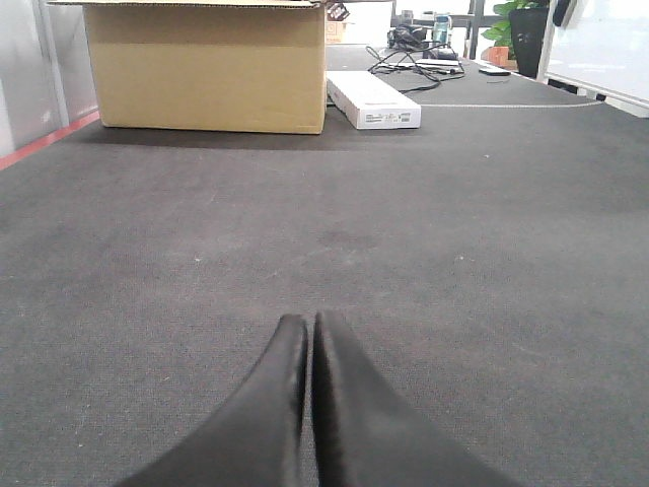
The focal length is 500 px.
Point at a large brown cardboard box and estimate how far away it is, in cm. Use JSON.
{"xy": [205, 66], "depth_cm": 95.9}
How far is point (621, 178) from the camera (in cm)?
77.2
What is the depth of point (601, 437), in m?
0.313
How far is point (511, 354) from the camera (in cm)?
38.6
